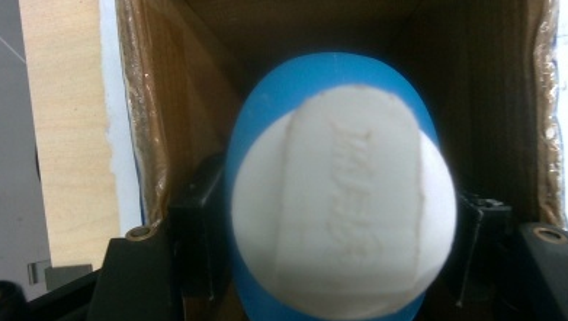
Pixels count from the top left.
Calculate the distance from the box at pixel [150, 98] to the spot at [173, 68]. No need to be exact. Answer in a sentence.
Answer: The distance from the box at pixel [150, 98] to the spot at [173, 68] is 0.02 m.
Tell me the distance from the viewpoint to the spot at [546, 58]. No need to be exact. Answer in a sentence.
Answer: Seen from the camera, the spot at [546, 58] lies at a depth of 0.07 m.
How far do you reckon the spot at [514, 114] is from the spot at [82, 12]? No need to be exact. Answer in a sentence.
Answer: The spot at [514, 114] and the spot at [82, 12] sit about 0.33 m from each other.
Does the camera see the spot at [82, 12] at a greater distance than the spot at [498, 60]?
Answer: yes
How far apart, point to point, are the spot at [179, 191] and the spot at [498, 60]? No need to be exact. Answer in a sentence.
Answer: The real-world distance between the spot at [179, 191] and the spot at [498, 60] is approximately 0.09 m.
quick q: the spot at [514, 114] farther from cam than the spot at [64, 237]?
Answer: no
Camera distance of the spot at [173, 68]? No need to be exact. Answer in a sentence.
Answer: The scene depth at the spot at [173, 68] is 0.10 m.
